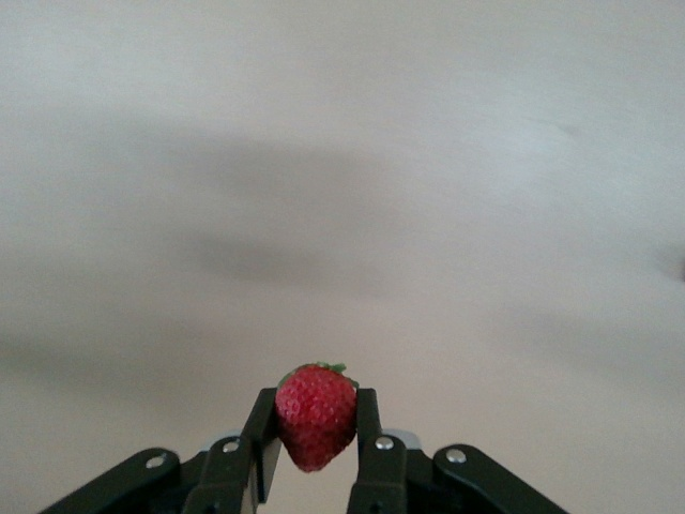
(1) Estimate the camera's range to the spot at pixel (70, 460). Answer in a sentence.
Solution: The spot at pixel (70, 460) has a depth from the camera of 0.458m.
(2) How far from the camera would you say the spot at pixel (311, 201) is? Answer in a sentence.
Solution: Measured from the camera, the spot at pixel (311, 201) is 0.357m away.
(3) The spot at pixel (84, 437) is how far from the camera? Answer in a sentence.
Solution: The spot at pixel (84, 437) appears at a camera distance of 0.448m.
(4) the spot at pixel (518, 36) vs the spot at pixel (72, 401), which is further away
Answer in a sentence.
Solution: Of the spot at pixel (518, 36) and the spot at pixel (72, 401), the one with the larger depth is the spot at pixel (72, 401).
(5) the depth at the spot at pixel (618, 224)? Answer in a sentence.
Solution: The spot at pixel (618, 224) lies at roughly 0.337m from the camera.
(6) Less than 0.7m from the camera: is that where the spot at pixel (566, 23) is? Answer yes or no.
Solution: yes
